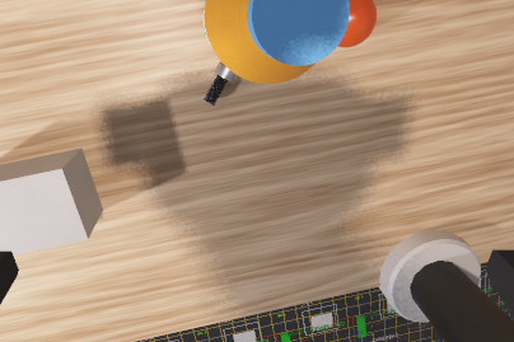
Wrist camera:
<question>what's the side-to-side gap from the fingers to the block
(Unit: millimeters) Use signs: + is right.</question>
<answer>-148</answer>
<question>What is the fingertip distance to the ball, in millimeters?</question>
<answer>219</answer>
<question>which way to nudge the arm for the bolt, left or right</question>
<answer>left</answer>
